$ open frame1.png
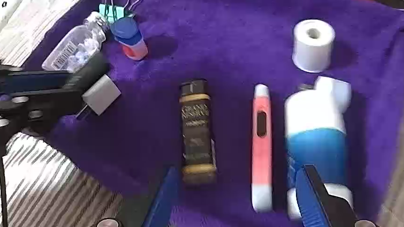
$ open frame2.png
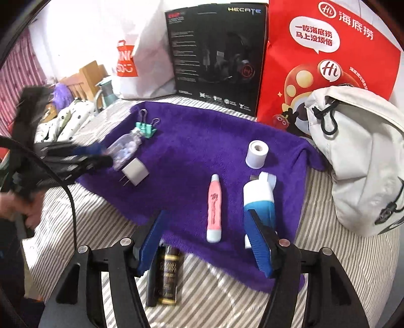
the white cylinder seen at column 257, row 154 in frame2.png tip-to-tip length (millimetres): 43
